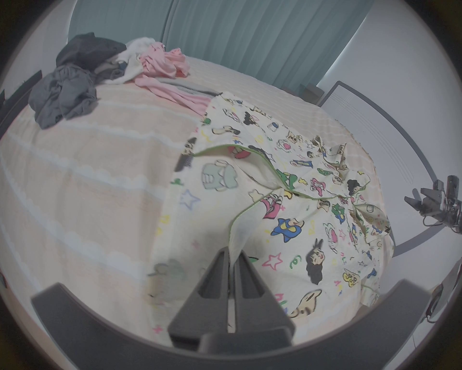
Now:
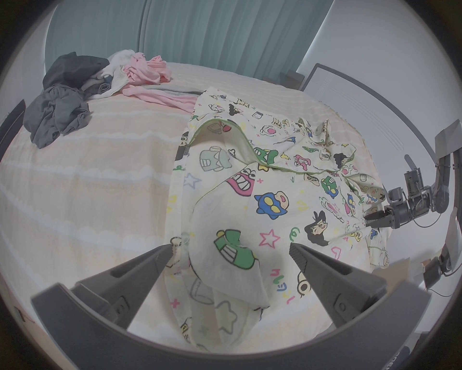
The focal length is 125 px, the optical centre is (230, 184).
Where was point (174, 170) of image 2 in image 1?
[171, 184]
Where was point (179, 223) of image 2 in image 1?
[168, 249]
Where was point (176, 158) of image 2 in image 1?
[176, 169]
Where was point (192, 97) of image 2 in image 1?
[206, 98]
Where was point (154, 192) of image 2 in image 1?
[145, 208]
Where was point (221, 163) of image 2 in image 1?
[225, 182]
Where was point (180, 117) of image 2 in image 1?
[189, 119]
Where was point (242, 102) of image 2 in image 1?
[258, 110]
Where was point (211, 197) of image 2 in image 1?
[208, 223]
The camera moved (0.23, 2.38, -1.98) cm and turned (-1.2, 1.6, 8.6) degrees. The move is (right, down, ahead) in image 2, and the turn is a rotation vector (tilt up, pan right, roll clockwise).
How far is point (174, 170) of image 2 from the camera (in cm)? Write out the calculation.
In image 1: (171, 184)
Lens distortion: small
Corrected for the turn = (171, 184) rotated by (1.2, -1.6, -8.6) degrees = (167, 191)
Parallax in y = 191 - 170 = 21 px
Pixels from centre = 191 - 184 = 7 px
Depth = (focal length * move down - pixels from centre * move ahead) / parallax = (125 * 2.38 - 7 * (-1.98)) / 21 = (297.5 - (-13.86)) / 21 = 311.36 / 21 = 14.8 cm
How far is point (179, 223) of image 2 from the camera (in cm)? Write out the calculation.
In image 1: (168, 249)
Lens distortion: too large to triangulate
Estimated depth ≈ 11.3 cm
